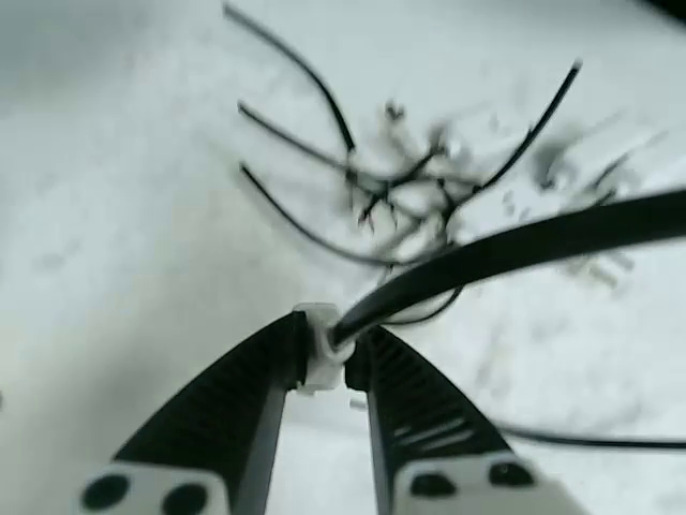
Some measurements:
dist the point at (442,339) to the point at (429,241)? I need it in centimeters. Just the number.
5.1

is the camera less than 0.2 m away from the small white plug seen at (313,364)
yes

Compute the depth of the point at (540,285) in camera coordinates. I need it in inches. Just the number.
9.9

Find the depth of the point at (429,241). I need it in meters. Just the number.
0.251

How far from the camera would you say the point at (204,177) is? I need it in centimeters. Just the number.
25.4

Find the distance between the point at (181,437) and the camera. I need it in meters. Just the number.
0.086

